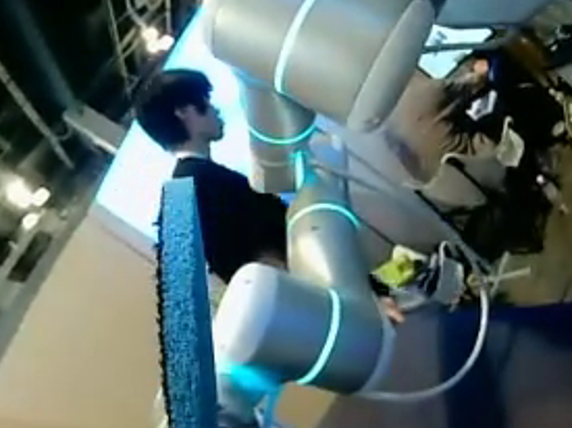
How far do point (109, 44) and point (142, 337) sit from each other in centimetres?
645.5

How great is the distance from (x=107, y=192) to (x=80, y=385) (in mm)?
1114

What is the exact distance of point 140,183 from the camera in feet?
6.155

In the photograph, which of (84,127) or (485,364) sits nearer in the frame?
(485,364)

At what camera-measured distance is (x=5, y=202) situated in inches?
250.36

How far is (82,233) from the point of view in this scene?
7.091ft

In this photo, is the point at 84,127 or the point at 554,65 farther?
the point at 84,127

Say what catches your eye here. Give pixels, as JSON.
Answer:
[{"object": "insole", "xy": [188, 323]}]

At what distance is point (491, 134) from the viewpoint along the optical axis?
1899 mm

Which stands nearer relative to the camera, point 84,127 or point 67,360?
point 67,360

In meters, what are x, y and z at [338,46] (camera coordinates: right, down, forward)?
(0.043, -0.128, 0.321)

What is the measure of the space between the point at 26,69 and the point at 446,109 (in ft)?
19.303

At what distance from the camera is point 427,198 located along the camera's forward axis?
206.5cm

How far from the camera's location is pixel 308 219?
56.8 centimetres

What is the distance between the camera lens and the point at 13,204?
6.596m

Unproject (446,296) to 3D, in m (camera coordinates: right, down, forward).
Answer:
(0.609, 0.289, 1.561)

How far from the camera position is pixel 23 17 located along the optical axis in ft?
15.717

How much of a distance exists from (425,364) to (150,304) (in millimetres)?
1751
